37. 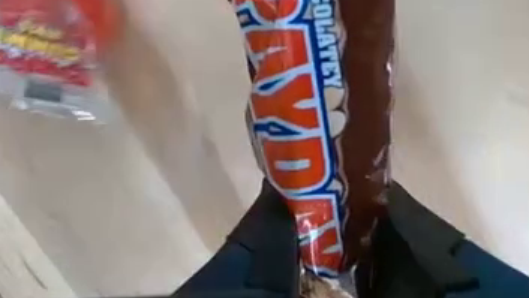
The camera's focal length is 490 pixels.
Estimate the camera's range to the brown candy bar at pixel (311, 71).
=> 0.07 metres
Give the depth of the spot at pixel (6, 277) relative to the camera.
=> 0.16 metres
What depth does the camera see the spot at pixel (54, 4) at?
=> 0.13 metres
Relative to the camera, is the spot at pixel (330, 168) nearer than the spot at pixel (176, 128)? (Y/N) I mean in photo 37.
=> Y
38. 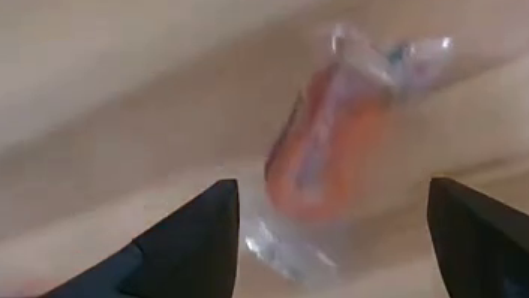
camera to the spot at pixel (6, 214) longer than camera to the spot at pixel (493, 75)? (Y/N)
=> Y
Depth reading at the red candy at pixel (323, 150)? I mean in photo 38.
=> 0.14 metres
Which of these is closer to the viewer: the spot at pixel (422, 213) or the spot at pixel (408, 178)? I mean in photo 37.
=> The spot at pixel (422, 213)
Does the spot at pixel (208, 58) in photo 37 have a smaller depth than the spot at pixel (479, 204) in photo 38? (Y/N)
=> N
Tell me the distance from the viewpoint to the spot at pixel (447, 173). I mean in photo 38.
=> 0.13 metres
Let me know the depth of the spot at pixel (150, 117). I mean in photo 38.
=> 0.15 metres
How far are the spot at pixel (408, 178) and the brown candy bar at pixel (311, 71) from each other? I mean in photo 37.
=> 0.09 metres
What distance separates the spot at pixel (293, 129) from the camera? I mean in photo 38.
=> 0.14 metres
